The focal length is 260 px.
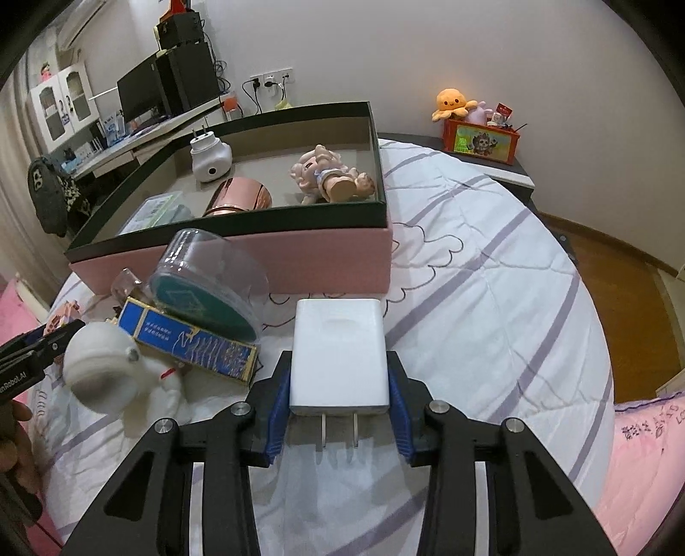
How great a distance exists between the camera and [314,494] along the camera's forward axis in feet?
0.286

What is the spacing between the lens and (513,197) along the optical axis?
0.205 m

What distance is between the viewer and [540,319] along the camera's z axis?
12.2cm

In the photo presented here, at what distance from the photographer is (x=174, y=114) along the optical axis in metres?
0.882

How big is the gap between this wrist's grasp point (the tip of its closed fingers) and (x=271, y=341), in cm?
4.0

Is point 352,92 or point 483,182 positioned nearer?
point 483,182

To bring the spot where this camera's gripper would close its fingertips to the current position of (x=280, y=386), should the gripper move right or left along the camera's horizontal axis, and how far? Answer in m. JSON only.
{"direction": "left", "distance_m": 0.022}

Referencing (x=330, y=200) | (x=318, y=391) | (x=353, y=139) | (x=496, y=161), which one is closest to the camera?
(x=318, y=391)

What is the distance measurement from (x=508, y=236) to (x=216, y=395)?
0.721 feet

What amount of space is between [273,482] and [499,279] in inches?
6.60

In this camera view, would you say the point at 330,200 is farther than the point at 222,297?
Yes

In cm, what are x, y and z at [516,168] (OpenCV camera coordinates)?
(77.3, -54.1, 85.7)

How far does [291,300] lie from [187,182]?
261mm

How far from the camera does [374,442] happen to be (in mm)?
100

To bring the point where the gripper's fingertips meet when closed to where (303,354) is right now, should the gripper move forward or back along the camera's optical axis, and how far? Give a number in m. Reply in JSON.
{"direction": "back", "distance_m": 0.025}

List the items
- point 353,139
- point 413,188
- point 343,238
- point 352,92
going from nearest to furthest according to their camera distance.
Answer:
point 343,238
point 413,188
point 353,139
point 352,92

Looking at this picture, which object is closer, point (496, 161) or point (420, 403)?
point (420, 403)

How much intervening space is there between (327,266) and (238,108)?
1441 millimetres

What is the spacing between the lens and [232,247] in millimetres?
117

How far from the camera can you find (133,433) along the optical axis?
0.093 meters

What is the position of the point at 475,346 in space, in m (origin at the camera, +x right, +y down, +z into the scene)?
(0.071, 0.027, 0.121)

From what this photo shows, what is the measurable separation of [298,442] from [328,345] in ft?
0.155

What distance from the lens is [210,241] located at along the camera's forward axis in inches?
4.13

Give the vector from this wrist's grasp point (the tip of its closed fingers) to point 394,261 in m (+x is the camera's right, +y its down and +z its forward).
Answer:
(0.035, -0.056, 0.033)

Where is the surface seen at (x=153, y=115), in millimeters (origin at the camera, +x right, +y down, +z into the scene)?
(-1198, -1156, 1098)

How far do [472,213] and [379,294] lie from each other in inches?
4.39

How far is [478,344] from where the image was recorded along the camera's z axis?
0.397ft
